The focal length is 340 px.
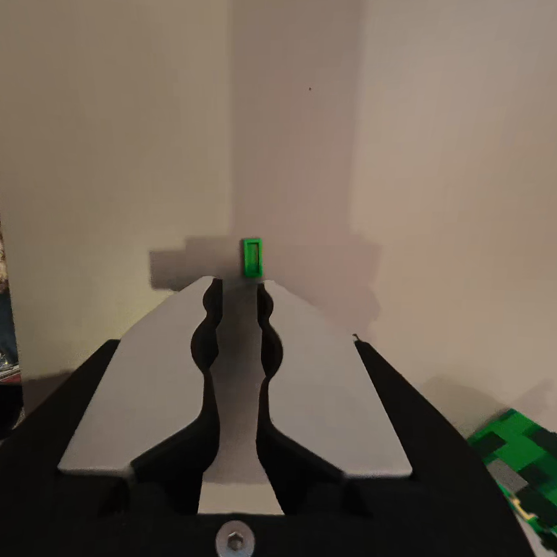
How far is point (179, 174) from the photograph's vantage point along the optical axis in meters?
0.136

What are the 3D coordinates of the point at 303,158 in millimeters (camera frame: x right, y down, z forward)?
(8, -47, 144)

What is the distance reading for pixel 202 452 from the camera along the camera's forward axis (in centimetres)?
6.7

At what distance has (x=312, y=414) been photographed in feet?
0.237

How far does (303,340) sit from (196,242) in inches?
2.79

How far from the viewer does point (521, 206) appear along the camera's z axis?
0.165m

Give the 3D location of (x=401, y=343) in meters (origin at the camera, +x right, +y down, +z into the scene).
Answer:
(0.057, 0.033, 0.168)

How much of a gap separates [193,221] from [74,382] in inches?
3.29

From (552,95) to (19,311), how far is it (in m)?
0.237

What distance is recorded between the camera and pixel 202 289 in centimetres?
11.4

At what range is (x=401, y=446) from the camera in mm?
68

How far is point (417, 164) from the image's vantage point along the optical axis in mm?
153

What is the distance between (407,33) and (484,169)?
6.2 centimetres

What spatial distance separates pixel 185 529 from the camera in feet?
0.151

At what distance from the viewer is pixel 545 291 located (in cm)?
17.5

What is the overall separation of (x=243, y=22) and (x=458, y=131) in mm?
94

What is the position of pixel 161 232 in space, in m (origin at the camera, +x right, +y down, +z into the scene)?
(-0.050, -0.018, 0.138)
